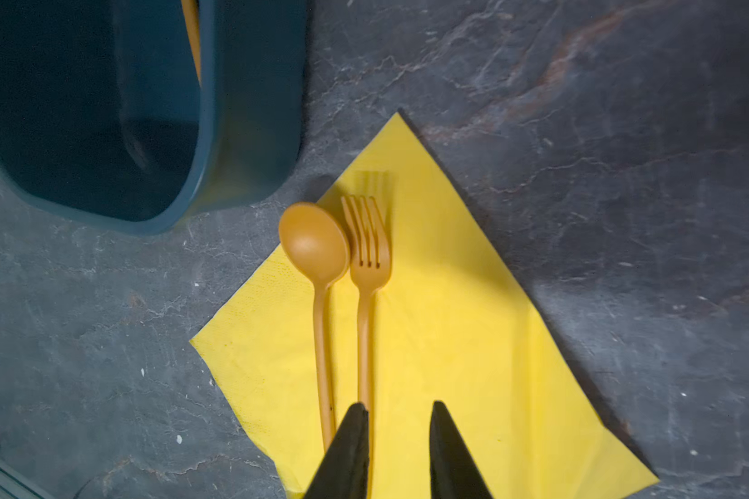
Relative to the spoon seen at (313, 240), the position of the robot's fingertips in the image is lower.
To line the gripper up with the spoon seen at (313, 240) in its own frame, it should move 0.041 metres left and 0.022 metres up.
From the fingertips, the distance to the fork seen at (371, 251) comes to 0.081 metres.
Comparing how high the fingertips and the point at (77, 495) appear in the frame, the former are higher.
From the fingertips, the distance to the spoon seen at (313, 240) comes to 0.092 metres.
